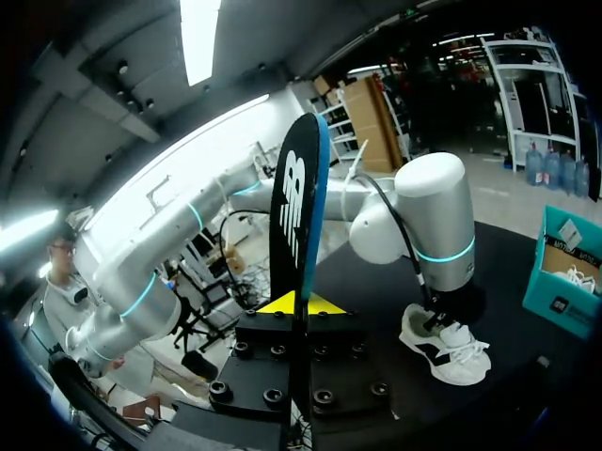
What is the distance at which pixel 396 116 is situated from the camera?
288.0 cm

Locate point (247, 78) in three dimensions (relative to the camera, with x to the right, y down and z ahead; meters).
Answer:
(-1.369, -3.586, 3.910)

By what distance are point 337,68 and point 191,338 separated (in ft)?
20.206

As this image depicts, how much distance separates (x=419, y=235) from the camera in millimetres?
218

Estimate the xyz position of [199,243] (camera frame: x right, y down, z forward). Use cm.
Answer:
(-226.4, 48.9, 396.8)

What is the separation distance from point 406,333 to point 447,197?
1.201 ft

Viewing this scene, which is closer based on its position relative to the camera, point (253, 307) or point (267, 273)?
point (253, 307)

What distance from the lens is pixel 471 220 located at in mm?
186

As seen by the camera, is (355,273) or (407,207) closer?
(407,207)

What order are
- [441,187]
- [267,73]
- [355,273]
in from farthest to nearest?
[267,73]
[355,273]
[441,187]

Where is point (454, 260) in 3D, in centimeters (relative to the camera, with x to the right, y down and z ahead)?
(19.8, 5.1, 20.0)

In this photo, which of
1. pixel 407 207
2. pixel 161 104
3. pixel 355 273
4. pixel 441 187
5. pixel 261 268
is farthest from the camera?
pixel 161 104

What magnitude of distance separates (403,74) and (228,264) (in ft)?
14.239

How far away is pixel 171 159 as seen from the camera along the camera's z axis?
12.446ft

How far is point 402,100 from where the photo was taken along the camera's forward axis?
2.653m

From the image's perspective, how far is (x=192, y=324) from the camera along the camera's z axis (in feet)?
6.112

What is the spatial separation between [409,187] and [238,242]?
393.8 cm

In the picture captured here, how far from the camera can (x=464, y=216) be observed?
0.587ft

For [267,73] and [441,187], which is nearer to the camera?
[441,187]

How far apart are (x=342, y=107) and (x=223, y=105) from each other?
9.376 feet

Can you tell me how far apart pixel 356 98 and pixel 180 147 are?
3.922 m

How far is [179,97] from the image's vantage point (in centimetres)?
300.8

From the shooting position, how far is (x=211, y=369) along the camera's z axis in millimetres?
1278
